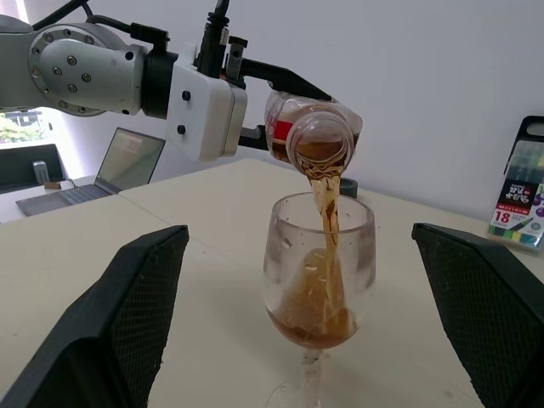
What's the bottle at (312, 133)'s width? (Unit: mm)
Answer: 57 mm
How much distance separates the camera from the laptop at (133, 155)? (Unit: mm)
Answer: 991 mm
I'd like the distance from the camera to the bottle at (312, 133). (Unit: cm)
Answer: 19.3 cm
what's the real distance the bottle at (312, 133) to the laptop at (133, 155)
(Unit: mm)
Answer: 909 mm
